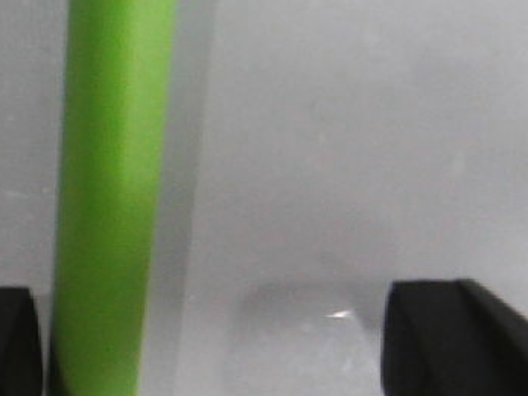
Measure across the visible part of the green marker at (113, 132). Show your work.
Actual size ≈ 1.4 cm
Edge pixels: (63, 130), (161, 135)
Size in pixels = sqrt((161 - 63)^2 + (135 - 130)^2) = 98 px
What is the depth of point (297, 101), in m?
0.119
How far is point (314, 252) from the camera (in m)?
0.125
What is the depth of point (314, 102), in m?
0.119
